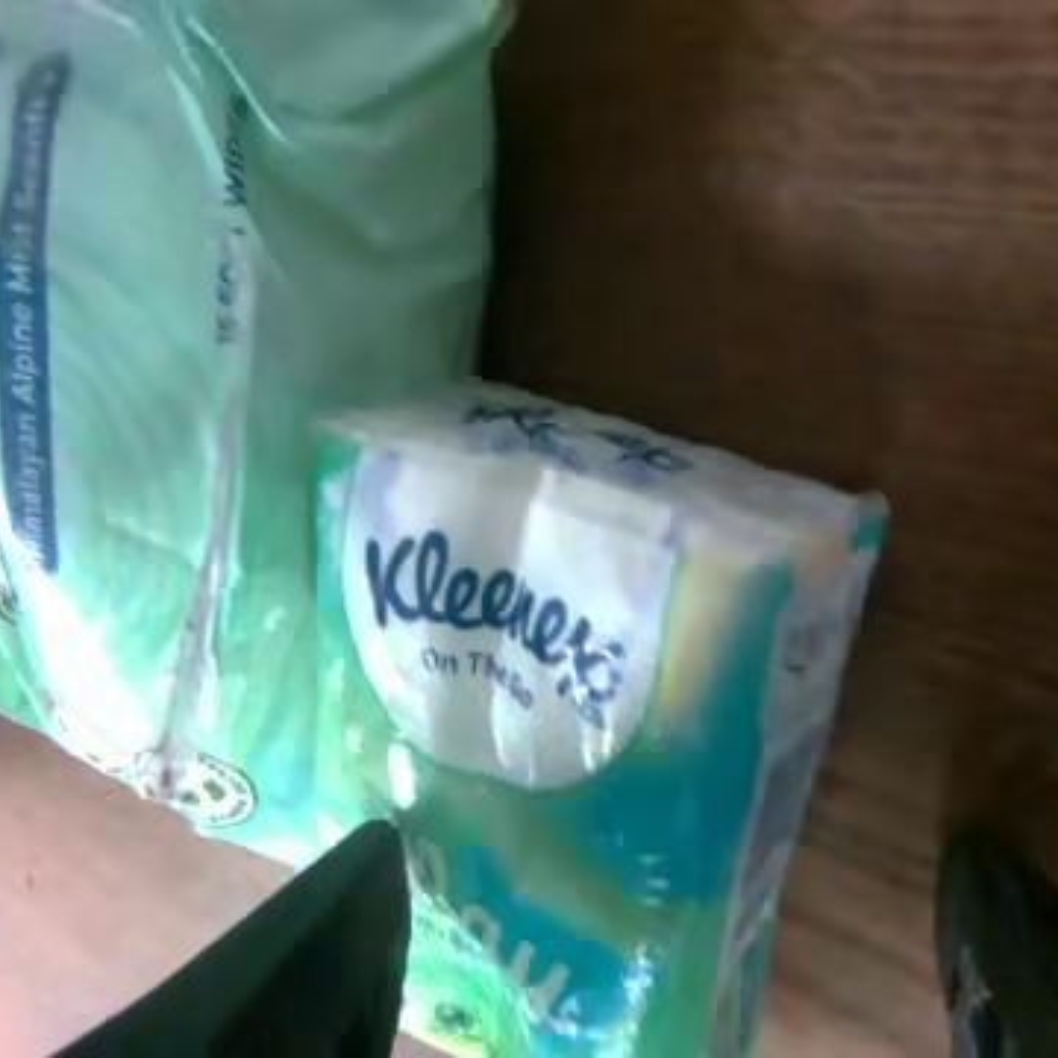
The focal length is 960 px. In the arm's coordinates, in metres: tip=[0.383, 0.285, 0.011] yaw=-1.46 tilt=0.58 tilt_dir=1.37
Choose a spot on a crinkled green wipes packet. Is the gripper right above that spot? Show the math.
Crinkled green wipes packet: pixel (174, 357)
Where the gripper would land: (659, 875)
Error right in the picture: about -0.041 m
Error up in the picture: about 0.051 m
Picture right, in the arm's axes = (cos(yaw), sin(yaw)) = (cos(-1.46), sin(-1.46)) = (0.111, -0.994)
Picture up, in the arm's axes = (-sin(yaw), cos(yaw)) = (0.994, 0.111)
Move = error right * picture right + error up * picture up = -0.041 * (0.111, -0.994) + 0.051 * (0.994, 0.111) = (0.046, 0.046) m
New position = tip + move = (0.383, 0.285) + (0.046, 0.046) = (0.429, 0.331) m
Distance to move = sqrt(0.046^2 + 0.046^2) = 0.065 m
Lined up (within 0.02 m)? 0.065 >= 0.02, so no
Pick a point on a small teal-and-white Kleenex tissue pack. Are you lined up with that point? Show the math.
Small teal-and-white Kleenex tissue pack: pixel (583, 739)
Where the gripper would land: (659, 875)
Error right in the picture: about 0.000 m
Error up in the picture: about 0.020 m
Picture right, in the arm's axes = (cos(yaw), sin(yaw)) = (cos(-1.46), sin(-1.46)) = (0.111, -0.994)
Picture up, in the arm's axes = (-sin(yaw), cos(yaw)) = (0.994, 0.111)
Move = error right * picture right + error up * picture up = 0.000 * (0.111, -0.994) + 0.020 * (0.994, 0.111) = (0.020, 0.002) m
New position = tip + move = (0.383, 0.285) + (0.020, 0.002) = (0.403, 0.287) m
Distance to move = sqrt(0.020^2 + 0.002^2) = 0.02010 m
Lined up (within 0.02 m)? 0.02010 >= 0.02, so no
